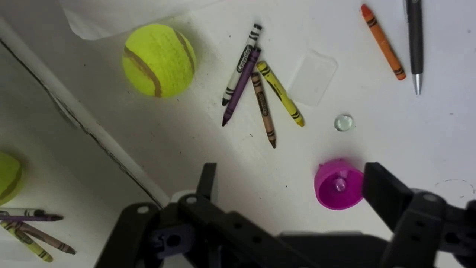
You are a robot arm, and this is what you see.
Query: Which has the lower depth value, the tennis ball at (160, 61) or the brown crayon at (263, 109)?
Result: the tennis ball
